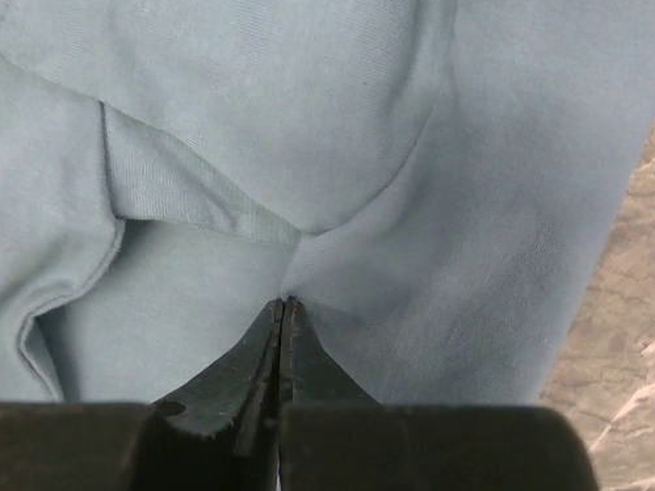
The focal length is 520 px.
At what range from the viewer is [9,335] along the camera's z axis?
0.444 ft

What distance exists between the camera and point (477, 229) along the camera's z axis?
129mm

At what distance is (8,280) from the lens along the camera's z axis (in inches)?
5.06

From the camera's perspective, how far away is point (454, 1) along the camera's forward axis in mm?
125

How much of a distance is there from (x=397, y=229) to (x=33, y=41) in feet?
0.337

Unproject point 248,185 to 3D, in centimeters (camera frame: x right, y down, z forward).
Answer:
(-2.0, -1.5, 13.1)

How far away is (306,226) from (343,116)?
0.100 ft

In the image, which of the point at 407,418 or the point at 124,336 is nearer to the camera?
the point at 407,418

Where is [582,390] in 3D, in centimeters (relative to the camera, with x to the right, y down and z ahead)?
(8.1, 4.6, 16.6)

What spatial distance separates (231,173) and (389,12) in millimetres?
53

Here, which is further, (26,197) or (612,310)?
(612,310)

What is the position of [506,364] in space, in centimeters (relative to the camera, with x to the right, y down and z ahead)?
(4.6, 3.1, 13.5)

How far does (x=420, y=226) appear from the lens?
0.132 meters

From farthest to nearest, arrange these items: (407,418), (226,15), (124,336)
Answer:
(124,336), (226,15), (407,418)

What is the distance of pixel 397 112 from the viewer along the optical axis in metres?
0.128

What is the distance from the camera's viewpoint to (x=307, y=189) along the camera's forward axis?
13.0cm

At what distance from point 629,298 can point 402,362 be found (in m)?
0.079

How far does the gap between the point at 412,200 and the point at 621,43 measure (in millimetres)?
59

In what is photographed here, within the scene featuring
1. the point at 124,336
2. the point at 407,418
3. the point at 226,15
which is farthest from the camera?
the point at 124,336

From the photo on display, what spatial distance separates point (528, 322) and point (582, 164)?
41 mm

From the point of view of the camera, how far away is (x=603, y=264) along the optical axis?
0.518 ft

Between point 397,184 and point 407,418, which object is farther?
point 397,184

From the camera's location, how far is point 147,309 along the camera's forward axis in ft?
0.489
